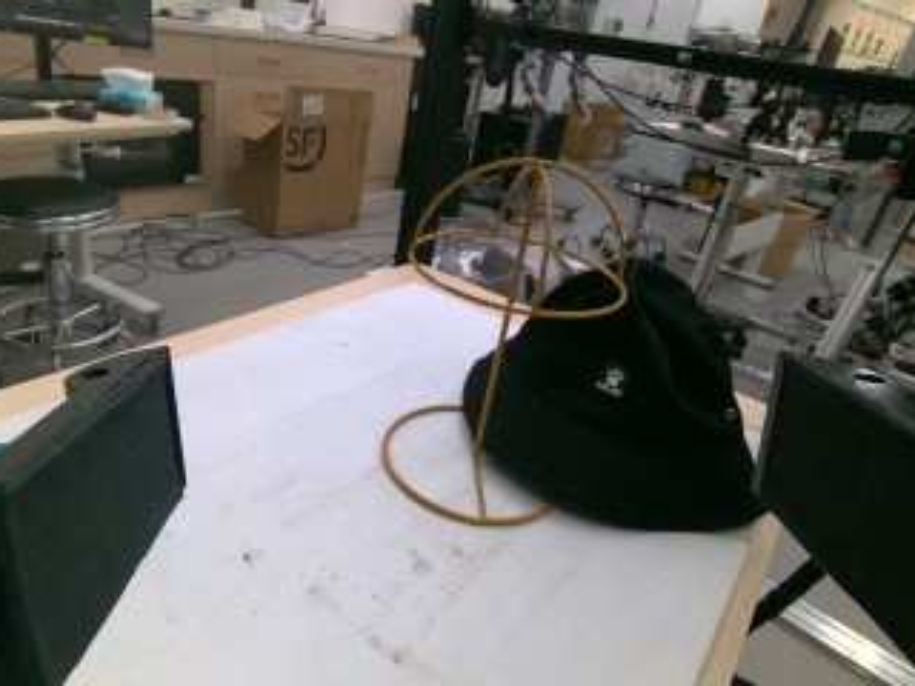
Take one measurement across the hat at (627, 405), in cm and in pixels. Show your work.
Physical span ≈ 20.6 cm
Endpoints: (486, 438), (729, 382)
Apparent span = √((729 − 486)² + (438 − 382)²) = 249 px
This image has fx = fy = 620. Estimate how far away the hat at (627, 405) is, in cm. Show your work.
Distance from the camera = focal length × physical span ÷ apparent span = 620 × 20.6 ÷ 249 = 51.3 cm
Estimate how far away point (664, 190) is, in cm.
359.2
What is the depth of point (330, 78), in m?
3.135
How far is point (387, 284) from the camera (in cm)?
85.9
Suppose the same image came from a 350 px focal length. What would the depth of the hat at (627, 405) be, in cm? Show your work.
Distance from the camera = focal length × physical span ÷ apparent span = 350 × 20.6 ÷ 249 = 29.0 cm
